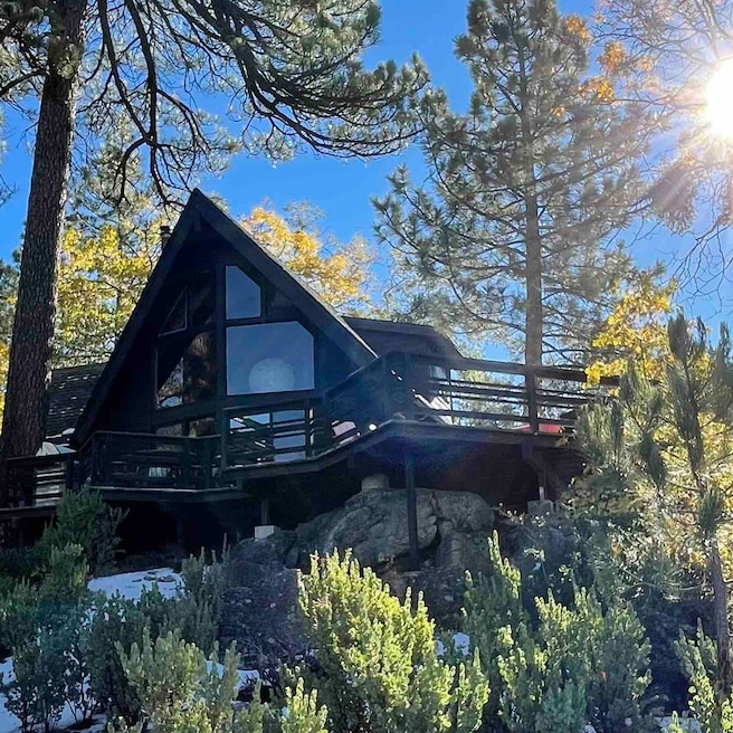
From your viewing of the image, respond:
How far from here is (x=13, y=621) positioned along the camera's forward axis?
735cm

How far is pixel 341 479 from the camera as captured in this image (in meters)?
13.7

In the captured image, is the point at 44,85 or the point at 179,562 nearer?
the point at 179,562

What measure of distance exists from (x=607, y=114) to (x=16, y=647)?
54.0 ft

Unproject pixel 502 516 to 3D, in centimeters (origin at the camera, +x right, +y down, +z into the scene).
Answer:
(213, 241, 1233)

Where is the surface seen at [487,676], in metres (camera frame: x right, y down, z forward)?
(0.82, 2.12, 5.19)

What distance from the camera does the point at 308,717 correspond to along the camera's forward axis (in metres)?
3.40

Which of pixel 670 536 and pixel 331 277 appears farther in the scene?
pixel 331 277

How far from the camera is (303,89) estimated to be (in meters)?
15.2

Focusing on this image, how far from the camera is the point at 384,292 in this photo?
98.3 ft

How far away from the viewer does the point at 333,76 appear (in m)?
14.9

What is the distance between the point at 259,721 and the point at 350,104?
1349 cm

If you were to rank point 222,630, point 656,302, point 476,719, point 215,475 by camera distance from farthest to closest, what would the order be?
point 215,475 > point 656,302 > point 222,630 > point 476,719

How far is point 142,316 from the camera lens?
17461mm

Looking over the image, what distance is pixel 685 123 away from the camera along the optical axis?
12.4 m

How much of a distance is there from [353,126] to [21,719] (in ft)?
40.7

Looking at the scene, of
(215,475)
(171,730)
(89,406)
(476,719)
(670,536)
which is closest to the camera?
(171,730)

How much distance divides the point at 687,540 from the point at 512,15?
1977 cm

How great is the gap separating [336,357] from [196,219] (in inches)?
173

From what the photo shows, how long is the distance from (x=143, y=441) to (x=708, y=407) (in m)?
12.9

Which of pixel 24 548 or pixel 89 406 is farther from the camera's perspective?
pixel 89 406

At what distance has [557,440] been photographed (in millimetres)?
12748

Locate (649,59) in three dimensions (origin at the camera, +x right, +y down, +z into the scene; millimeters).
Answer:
(4136, -4454, 12342)
